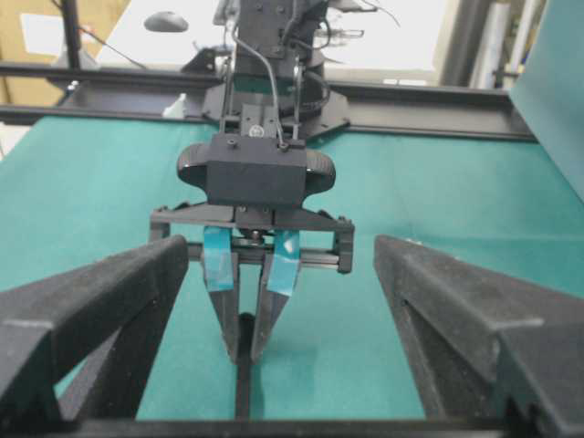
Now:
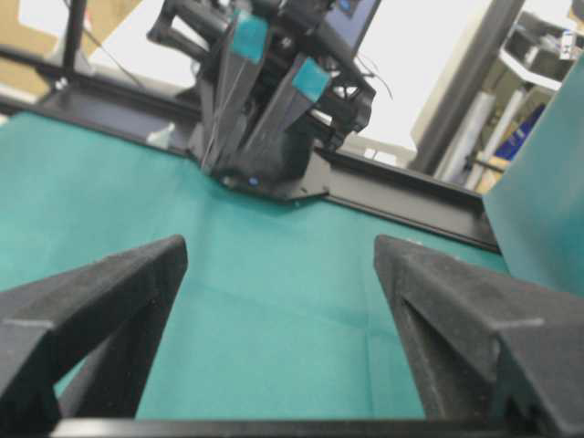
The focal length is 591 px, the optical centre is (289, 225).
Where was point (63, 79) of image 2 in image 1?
[74, 82]
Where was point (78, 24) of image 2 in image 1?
[73, 25]
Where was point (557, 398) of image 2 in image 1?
on the gripper
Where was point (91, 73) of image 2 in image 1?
[98, 68]
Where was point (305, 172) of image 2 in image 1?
[322, 109]
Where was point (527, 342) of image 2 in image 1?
on the gripper
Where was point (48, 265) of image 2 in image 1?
[95, 242]
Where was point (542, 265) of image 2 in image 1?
[581, 140]
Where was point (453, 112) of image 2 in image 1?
[469, 30]
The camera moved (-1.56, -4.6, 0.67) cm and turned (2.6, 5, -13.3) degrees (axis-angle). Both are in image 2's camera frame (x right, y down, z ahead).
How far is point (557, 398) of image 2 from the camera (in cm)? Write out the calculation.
In image 1: it moves with the camera, so can't triangulate
Depth: about 7.8 cm
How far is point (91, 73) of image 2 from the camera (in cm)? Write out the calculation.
In image 1: (98, 68)
Lens distortion: small
Corrected for the turn = (98, 68) rotated by (-2.6, -5, 13.3) degrees = (82, 46)
Shift in y = 46 - 73 = -27 px
Pixels from centre = 46 - 225 = -179 px
Depth = (focal length * move down - pixels from centre * move ahead) / shift = (591 * (-4.6) - (-179) * 0.67) / (-27) = (-2718.6 - (-119.93)) / (-27) = -2598.67 / (-27) = 96.2 cm
